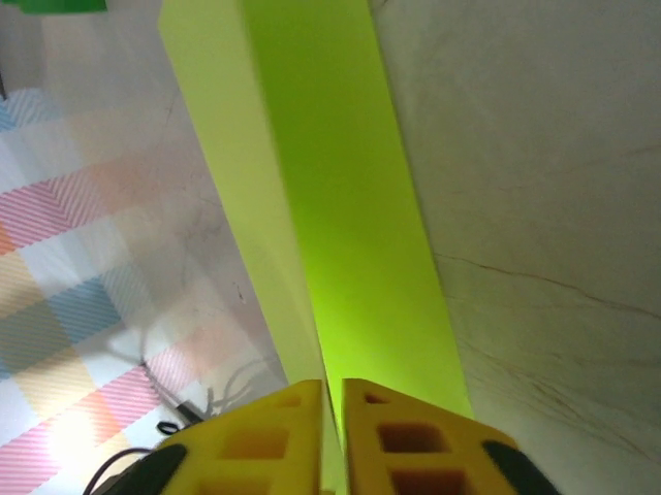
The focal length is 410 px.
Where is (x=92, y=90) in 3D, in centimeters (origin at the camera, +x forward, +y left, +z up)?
(23.9, 13.9, 9.5)

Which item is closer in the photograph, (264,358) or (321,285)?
(321,285)

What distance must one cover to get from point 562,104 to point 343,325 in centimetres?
6.2

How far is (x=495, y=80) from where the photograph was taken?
0.227 ft

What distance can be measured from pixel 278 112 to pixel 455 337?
69 millimetres

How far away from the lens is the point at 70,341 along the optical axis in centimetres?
66.1

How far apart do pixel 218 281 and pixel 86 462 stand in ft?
2.167

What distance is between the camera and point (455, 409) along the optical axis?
0.359ft

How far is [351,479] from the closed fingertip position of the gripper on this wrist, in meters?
0.037

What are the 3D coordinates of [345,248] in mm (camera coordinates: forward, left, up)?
(92, -4, 0)

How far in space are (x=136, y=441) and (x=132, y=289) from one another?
0.435 m

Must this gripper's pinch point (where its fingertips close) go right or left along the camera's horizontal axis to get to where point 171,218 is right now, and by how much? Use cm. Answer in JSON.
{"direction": "left", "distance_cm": 8.9}

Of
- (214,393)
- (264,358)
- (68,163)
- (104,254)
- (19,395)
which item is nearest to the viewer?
(264,358)

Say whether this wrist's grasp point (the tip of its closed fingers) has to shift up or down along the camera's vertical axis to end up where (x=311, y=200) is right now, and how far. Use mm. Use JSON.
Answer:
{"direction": "up", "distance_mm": 46}

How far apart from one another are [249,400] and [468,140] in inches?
9.82

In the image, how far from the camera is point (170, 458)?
6.0 cm

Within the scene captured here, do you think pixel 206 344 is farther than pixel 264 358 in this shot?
Yes

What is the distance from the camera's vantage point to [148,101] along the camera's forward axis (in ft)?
0.603

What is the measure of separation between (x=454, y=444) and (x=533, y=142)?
51 mm

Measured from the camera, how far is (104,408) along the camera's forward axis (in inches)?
27.11

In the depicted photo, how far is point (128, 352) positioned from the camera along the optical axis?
0.713m

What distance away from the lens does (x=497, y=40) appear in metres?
0.066

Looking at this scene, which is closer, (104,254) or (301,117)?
(301,117)

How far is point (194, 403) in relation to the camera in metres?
0.460

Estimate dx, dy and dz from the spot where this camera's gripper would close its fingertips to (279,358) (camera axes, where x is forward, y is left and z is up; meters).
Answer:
(0.099, 0.024, -0.017)

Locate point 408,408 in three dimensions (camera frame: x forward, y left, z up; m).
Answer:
(0.074, -0.015, -0.029)

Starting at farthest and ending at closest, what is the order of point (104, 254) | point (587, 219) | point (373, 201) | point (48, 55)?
1. point (104, 254)
2. point (48, 55)
3. point (373, 201)
4. point (587, 219)
